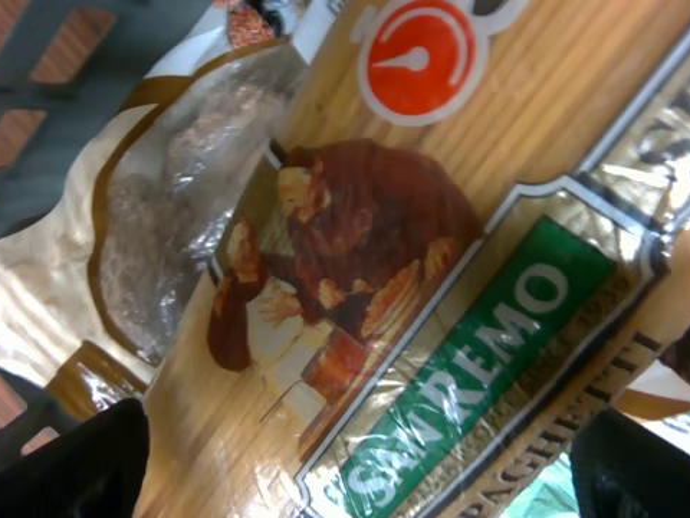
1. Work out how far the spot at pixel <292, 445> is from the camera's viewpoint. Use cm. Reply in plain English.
Looks like 9.6 cm.
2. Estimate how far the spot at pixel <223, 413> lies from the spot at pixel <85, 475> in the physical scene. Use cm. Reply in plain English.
My estimate is 3.0 cm.
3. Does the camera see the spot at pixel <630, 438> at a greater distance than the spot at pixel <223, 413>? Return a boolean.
False
